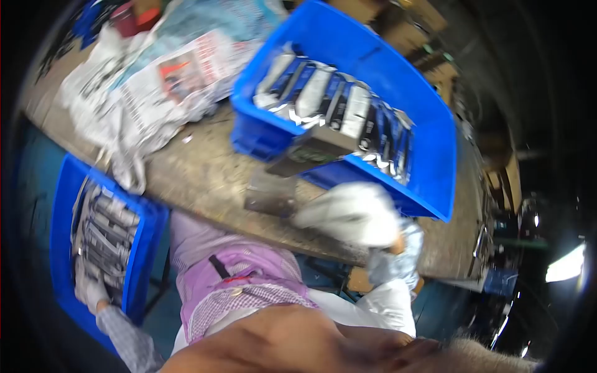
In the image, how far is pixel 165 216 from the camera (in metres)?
0.46

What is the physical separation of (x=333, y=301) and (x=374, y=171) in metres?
0.22

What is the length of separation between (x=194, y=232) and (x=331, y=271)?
1037 millimetres

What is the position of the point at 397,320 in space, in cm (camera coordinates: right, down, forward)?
(13.6, 18.0, 20.1)

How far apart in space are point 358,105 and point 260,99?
258mm

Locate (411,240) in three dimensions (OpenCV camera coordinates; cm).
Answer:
(18.1, 7.7, 27.0)

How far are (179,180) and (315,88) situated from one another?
36.6 cm

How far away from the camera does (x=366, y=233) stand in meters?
0.20

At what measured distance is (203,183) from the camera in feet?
1.18

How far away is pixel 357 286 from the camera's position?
2.646ft

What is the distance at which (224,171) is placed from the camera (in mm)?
378

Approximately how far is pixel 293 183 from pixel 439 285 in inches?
129.63

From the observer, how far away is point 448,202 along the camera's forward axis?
0.38 meters

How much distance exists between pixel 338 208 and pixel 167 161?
1.168ft

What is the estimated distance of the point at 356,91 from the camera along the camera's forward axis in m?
0.45

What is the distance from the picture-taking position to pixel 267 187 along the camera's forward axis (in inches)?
14.58

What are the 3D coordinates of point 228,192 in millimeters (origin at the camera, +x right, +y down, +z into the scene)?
(-152, -2, 381)

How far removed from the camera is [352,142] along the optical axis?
0.18 meters
